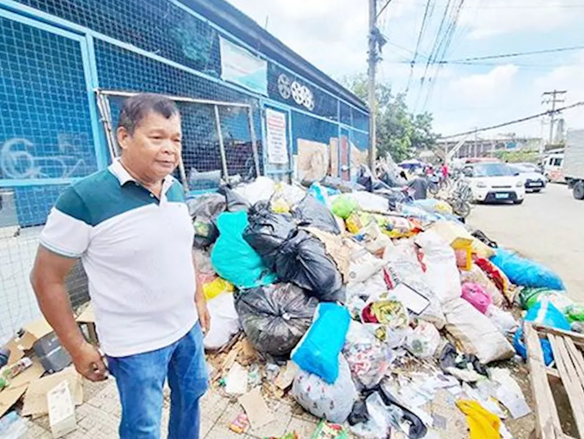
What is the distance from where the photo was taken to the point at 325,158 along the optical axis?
8.35 m

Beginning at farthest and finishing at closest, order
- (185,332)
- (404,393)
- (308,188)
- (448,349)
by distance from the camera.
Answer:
(308,188) → (448,349) → (404,393) → (185,332)

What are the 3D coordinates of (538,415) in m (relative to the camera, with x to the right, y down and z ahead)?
(1.20, 0.95, 1.60)

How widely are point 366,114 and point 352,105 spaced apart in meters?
2.35

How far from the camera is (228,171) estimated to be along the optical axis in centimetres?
464

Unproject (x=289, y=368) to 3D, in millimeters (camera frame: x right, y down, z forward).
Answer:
(-16, 932, 2105)

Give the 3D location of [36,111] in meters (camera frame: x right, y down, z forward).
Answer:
(-1.89, -0.80, 2.53)

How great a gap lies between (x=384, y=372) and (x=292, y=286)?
81 centimetres

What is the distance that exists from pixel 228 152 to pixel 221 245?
7.70 ft

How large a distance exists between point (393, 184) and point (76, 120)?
7946mm

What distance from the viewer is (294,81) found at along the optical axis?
701cm

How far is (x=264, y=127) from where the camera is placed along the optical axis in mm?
5410

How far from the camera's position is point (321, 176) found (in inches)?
313

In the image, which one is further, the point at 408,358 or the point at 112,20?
the point at 112,20

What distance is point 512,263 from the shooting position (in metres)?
3.78

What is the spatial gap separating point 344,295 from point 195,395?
4.75ft

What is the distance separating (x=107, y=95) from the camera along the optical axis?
2935mm

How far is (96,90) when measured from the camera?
2.82 meters

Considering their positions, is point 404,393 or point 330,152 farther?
point 330,152

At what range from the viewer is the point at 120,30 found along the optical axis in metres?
3.23

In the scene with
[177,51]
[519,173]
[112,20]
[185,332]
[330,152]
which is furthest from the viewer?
[519,173]

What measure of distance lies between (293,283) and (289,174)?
165 inches

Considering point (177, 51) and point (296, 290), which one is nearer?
point (296, 290)
